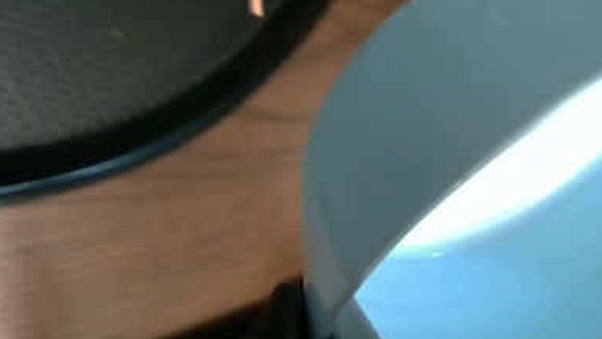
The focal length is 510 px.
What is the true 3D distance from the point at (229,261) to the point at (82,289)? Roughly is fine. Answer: A string stretched from the point at (229,261) to the point at (82,289) would measure 9 cm.
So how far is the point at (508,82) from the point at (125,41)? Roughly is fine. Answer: Between the point at (508,82) and the point at (125,41), the distance is 19 cm.
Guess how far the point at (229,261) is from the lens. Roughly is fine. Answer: The point at (229,261) lies at roughly 34 cm from the camera.
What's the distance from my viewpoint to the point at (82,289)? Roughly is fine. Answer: Seen from the camera, the point at (82,289) lies at a depth of 27 cm.
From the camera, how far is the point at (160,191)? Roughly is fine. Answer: The point at (160,191) has a depth from the camera of 28 cm.
